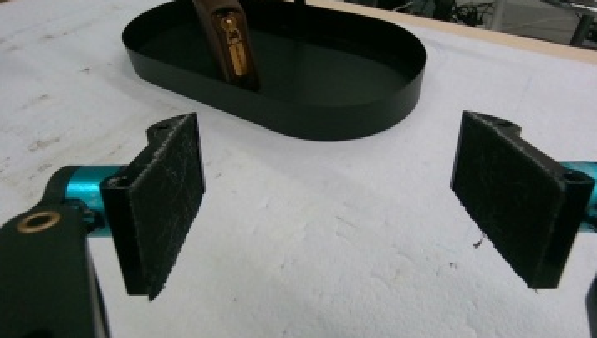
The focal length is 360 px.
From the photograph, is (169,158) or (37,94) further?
(37,94)

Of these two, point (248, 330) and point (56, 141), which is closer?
point (248, 330)

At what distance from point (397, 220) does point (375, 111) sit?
7.8 centimetres

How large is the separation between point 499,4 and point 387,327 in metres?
1.746

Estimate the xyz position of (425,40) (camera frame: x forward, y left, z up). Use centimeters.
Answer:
(36.0, -12.8, 12.9)

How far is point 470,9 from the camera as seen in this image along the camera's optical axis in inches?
71.72

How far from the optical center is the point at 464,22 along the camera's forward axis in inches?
68.13

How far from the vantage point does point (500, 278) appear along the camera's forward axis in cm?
17.7

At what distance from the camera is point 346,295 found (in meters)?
0.176

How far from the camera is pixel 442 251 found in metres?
0.189

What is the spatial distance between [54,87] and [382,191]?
0.315 meters

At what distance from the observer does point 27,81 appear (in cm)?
34.7

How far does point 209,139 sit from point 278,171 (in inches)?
2.46

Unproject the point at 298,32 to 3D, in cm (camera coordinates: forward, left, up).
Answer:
(37.3, 0.0, 14.2)

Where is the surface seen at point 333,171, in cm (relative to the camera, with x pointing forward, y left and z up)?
(23.6, -2.3, -0.1)

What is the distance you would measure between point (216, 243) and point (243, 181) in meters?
0.047

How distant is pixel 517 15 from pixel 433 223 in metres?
2.123

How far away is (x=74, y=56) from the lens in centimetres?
38.1

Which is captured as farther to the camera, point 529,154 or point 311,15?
point 311,15

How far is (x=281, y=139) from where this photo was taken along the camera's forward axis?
26.1 centimetres

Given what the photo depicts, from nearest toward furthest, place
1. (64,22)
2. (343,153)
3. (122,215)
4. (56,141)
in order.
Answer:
(122,215) < (343,153) < (56,141) < (64,22)

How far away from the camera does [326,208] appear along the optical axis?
214mm

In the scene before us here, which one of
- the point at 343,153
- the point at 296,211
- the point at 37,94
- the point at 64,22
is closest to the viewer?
the point at 296,211
